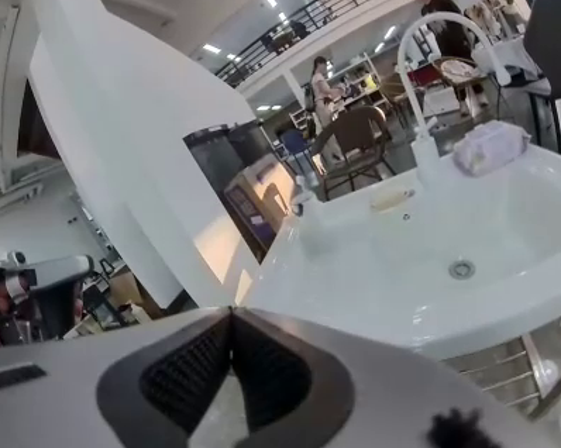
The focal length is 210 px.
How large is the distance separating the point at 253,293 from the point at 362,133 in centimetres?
133.5

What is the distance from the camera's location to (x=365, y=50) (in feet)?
16.17

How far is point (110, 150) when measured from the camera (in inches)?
21.23

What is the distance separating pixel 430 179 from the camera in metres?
0.46

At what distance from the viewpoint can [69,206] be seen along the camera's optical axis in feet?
8.86

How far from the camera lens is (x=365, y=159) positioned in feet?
4.11

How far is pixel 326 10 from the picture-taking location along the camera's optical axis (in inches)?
158.20

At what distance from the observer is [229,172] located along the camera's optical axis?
1.26m

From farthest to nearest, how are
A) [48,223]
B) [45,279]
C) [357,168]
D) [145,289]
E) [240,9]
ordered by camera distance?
1. [240,9]
2. [48,223]
3. [145,289]
4. [357,168]
5. [45,279]

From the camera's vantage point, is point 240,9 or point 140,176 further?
point 240,9

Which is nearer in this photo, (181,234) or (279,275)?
(279,275)

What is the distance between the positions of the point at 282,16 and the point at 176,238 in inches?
267.68

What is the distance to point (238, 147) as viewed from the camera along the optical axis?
1.50m

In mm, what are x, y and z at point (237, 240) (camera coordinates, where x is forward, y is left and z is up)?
(858, 173, -68)

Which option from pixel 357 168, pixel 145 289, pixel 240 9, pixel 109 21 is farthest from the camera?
pixel 240 9

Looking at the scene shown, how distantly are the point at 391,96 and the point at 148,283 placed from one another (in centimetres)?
348.9

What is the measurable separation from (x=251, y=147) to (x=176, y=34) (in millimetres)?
5675

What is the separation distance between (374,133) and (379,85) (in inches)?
72.85

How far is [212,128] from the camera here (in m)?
1.12

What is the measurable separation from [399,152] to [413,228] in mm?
2344

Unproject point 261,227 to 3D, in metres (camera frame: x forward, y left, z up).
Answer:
(1.144, 0.100, -0.020)

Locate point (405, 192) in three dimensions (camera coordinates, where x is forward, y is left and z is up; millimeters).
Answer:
(513, -316, 73)

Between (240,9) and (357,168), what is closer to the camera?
(357,168)
